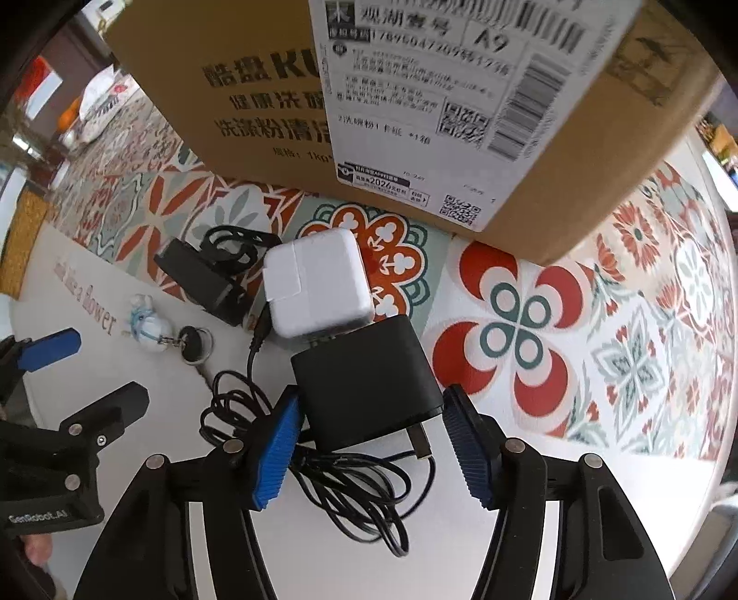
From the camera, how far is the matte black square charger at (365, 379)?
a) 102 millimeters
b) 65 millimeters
a
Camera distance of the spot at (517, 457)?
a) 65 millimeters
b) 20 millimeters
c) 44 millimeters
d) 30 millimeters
a
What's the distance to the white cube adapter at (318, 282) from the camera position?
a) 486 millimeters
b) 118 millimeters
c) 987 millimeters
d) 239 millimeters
b
